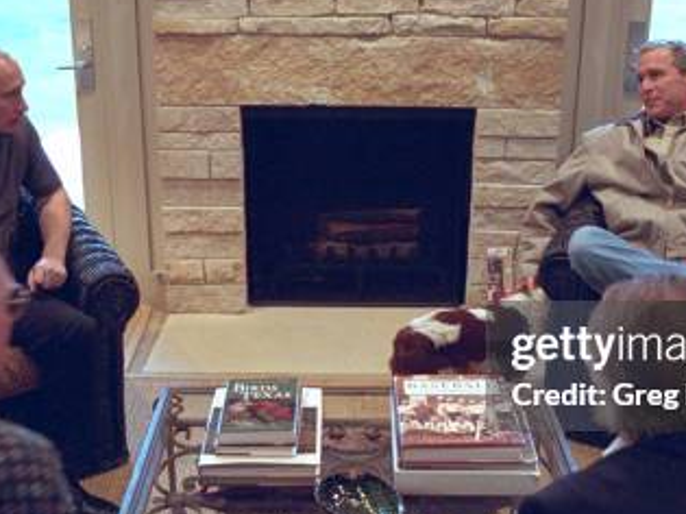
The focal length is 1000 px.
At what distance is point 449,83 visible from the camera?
129 inches

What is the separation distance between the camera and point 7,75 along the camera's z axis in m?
2.34

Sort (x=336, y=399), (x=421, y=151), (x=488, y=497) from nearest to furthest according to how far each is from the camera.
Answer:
(x=488, y=497) → (x=336, y=399) → (x=421, y=151)

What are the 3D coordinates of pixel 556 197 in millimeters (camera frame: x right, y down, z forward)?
(618, -174, 2886)

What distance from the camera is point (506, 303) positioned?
275cm

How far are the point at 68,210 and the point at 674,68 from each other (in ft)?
5.52

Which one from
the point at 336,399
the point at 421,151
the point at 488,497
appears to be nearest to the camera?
the point at 488,497

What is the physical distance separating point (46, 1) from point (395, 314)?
1617 millimetres

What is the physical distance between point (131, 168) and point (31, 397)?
1.18m

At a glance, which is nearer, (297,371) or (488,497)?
(488,497)

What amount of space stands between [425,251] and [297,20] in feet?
3.21

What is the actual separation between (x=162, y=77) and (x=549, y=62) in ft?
4.17

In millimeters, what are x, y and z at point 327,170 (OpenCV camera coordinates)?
(-53, -305, 3535)

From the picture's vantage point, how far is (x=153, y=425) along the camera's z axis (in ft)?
7.03

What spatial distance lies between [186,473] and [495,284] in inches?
52.8

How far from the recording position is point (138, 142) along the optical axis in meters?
3.44

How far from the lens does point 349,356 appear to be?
10.8ft

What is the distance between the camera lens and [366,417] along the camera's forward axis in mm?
2302

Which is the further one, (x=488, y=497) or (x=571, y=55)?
(x=571, y=55)

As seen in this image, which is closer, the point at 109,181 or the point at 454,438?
the point at 454,438

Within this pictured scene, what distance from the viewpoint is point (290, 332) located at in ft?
11.4

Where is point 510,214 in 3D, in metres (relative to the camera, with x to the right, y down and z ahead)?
(0.58, -0.15, 3.44)

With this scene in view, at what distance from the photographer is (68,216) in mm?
2630
